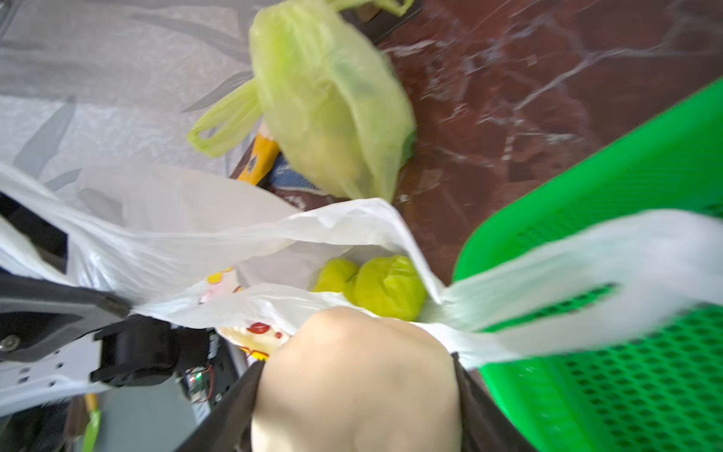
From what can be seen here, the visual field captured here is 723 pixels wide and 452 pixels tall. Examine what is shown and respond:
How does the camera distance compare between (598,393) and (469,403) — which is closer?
(469,403)

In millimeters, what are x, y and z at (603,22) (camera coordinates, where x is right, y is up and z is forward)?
(260, 199, 263)

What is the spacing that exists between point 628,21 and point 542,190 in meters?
0.23

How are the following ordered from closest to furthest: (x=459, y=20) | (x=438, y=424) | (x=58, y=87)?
(x=438, y=424) < (x=459, y=20) < (x=58, y=87)

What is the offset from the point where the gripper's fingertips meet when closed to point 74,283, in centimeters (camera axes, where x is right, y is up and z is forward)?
(-12.0, 2.8, 1.3)

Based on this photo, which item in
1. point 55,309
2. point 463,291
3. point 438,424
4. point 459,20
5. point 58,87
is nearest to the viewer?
point 438,424

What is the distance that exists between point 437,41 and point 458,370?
1.356 feet

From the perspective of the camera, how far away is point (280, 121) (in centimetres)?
27.0

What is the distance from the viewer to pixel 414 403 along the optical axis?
0.07 metres

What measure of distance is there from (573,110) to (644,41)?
7.8 centimetres

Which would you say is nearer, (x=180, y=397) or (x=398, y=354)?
(x=398, y=354)

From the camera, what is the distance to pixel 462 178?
11.80 inches

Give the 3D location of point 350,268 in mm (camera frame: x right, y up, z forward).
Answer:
(-3, -44, 291)

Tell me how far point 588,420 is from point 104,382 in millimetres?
511

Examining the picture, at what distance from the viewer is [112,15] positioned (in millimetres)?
387

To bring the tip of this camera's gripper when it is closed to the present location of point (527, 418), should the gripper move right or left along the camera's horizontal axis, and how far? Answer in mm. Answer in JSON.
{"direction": "right", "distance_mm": 105}

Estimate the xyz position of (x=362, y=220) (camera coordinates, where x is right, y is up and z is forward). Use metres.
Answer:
(0.007, 0.005, 0.186)

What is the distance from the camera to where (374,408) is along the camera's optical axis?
0.07 metres

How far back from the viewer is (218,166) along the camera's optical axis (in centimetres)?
61.1

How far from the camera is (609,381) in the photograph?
0.654ft

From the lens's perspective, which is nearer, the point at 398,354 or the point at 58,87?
the point at 398,354

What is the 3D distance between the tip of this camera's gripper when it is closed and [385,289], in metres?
0.15

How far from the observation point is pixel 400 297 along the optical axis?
23.4 cm

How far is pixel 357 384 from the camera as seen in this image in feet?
0.22

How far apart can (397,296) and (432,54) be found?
12.79 inches

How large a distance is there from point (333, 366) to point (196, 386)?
50.3 centimetres

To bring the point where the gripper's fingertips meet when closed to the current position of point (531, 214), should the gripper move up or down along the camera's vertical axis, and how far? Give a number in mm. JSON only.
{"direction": "up", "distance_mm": 59}
